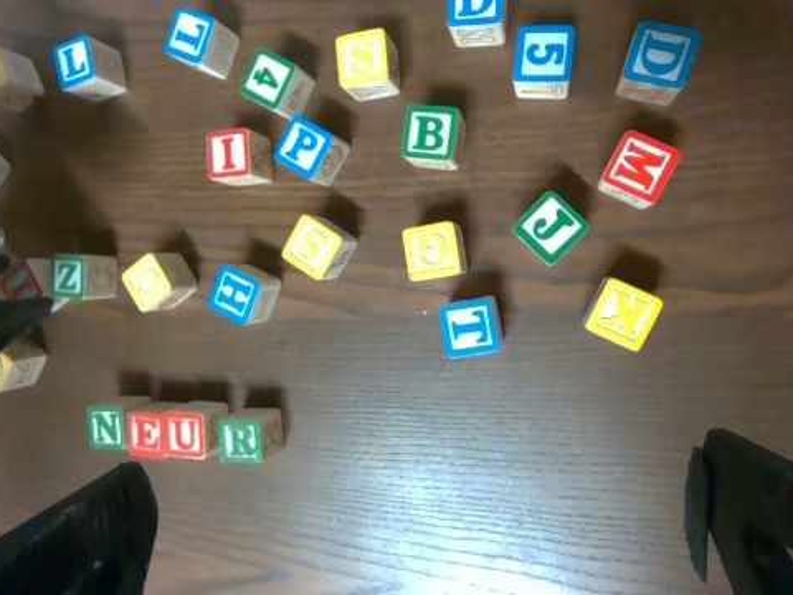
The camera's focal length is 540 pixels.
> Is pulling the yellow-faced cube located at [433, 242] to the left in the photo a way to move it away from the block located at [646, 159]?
yes
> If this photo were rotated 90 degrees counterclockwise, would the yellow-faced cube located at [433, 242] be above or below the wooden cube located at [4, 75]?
above
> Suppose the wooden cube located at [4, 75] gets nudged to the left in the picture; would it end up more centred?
no
